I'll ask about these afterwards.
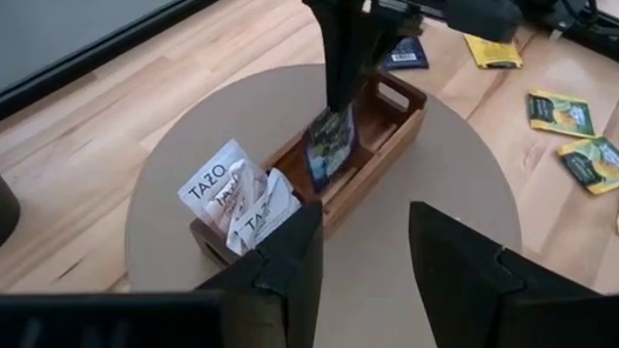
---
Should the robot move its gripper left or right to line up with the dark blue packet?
Right
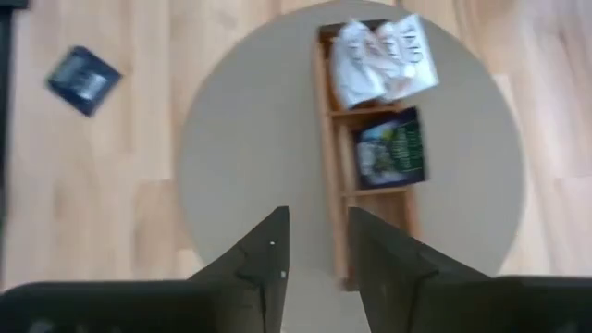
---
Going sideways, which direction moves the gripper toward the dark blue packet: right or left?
Left
